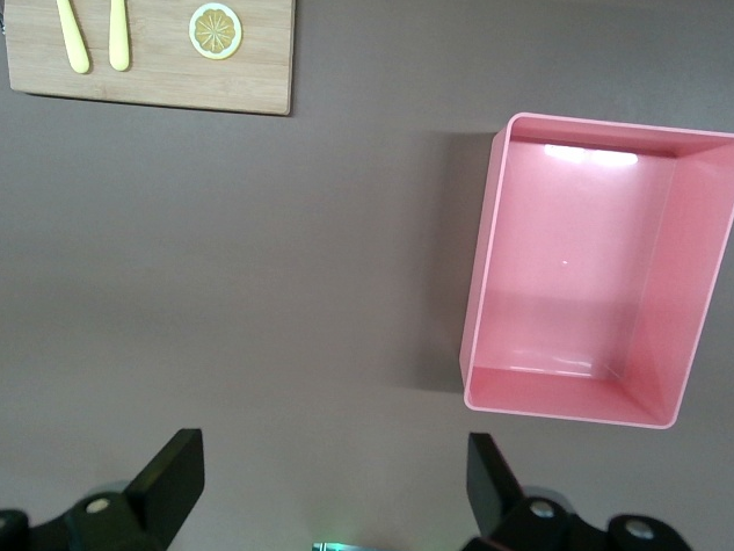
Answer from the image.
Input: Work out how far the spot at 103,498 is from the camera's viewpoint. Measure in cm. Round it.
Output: Maybe 11 centimeters.
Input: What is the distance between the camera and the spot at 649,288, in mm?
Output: About 558 millimeters.
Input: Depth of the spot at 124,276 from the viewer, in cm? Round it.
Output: The camera is 59 centimeters from the spot at 124,276.
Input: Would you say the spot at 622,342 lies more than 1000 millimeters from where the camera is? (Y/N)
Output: N.
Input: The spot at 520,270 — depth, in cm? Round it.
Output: It's 57 centimeters away.
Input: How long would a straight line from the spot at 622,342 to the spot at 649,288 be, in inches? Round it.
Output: The distance is about 3 inches.
